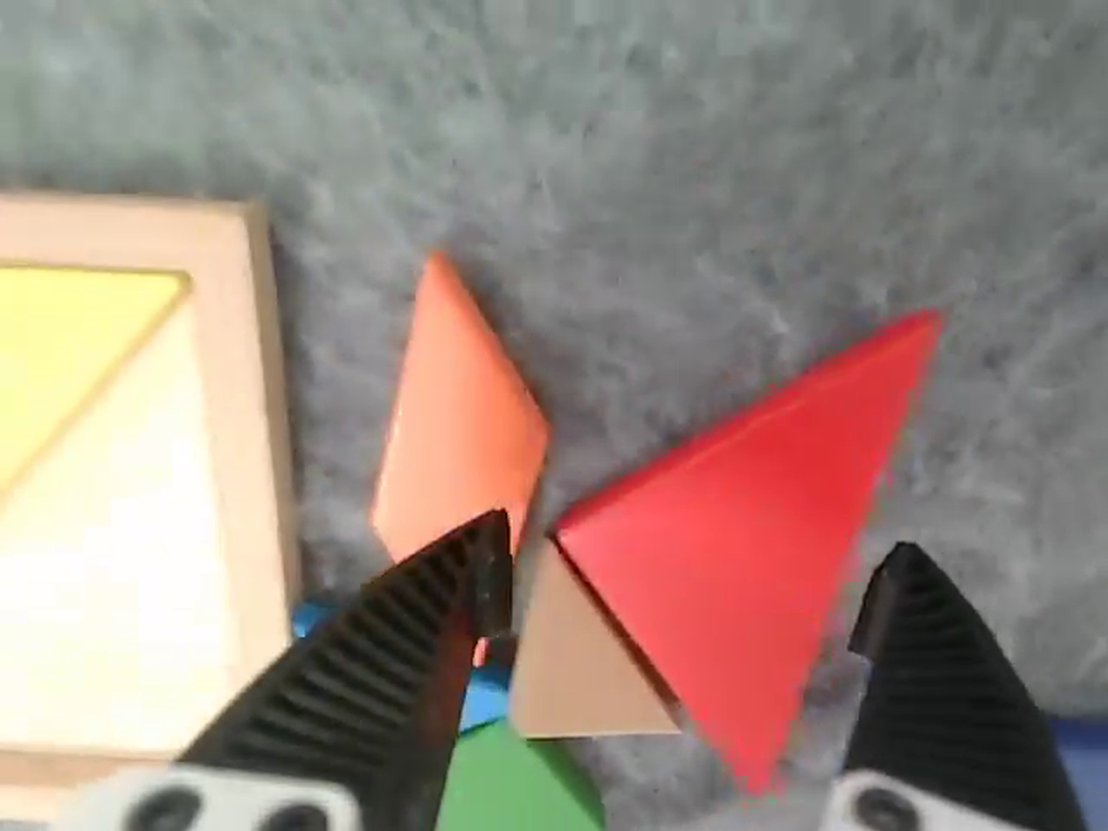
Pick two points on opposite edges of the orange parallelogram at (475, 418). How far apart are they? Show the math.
Physical size: about 2.6 cm
Edge pixels: (395, 402), (547, 434)
Apparent size = sqrt((547 - 395)^2 + (434 - 402)^2) = 155 px
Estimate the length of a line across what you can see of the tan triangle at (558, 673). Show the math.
Physical size: about 2.6 cm
Edge pixels: (509, 710), (618, 631)
Apparent size = sqrt((618 - 509)^2 + (710 - 631)^2) = 135 px
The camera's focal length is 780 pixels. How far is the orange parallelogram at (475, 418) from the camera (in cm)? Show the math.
Depth = focal length * physical size / apparent size = 780 * 2.6 / 155 = 13.1 cm
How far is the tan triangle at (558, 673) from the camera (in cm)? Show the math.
Depth = focal length * physical size / apparent size = 780 * 2.6 / 135 = 15.0 cm
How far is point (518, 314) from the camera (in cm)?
13.4
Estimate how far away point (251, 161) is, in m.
0.127
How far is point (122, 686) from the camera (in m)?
0.157
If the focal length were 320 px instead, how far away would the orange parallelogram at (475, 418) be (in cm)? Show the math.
Depth = focal length * physical size / apparent size = 320 * 2.6 / 155 = 5.4 cm
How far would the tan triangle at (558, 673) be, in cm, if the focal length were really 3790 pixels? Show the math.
Depth = focal length * physical size / apparent size = 3790 * 2.6 / 135 = 73.0 cm
